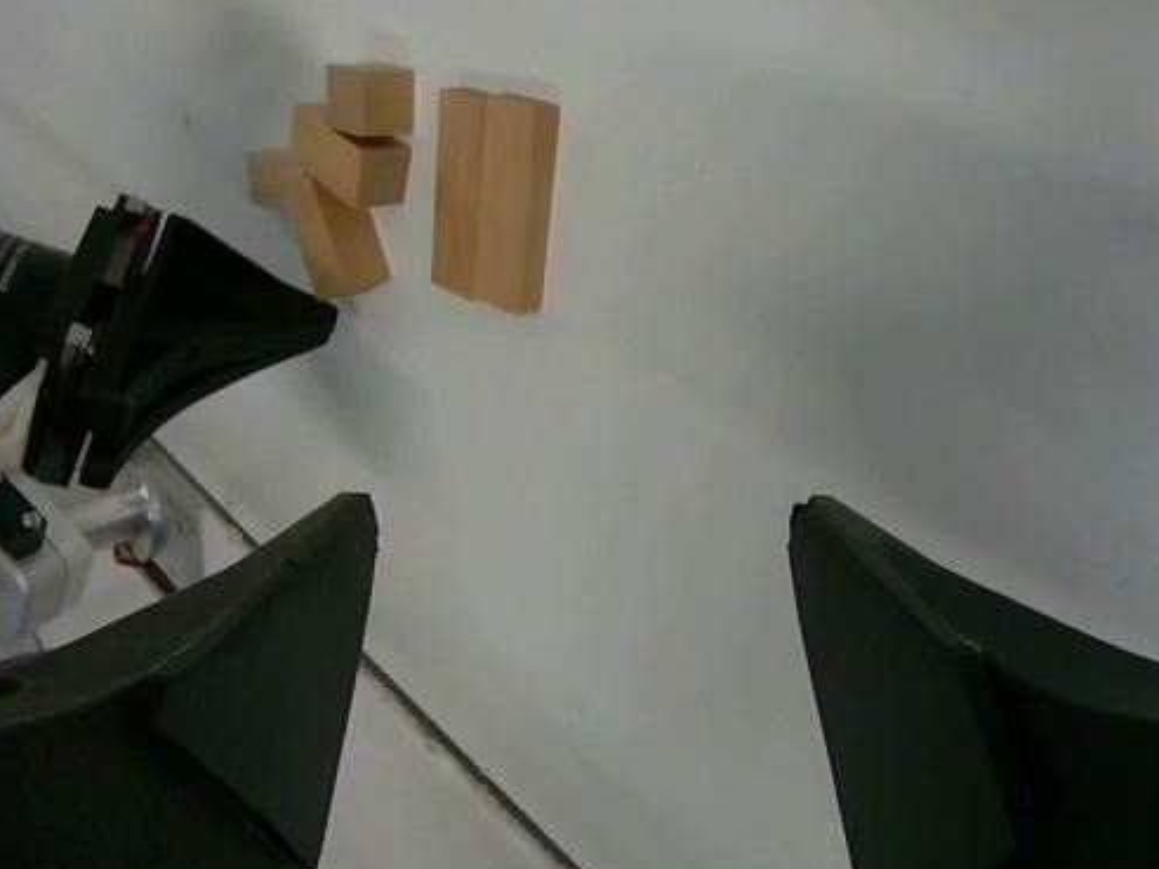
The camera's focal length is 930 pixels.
Input: To set a sponge in the opposite half of the image from the small cube at (371,97), should the robot put it in the left or right half?
Output: right
Input: If the camera rolled a full turn around its lens axis, which side of the image would the smaller tan block at (338,239) be on, right or left?
Output: left
Input: Could the gripper sweep through the whole right half of the photo and hit the small cube at (371,97)?
Output: no
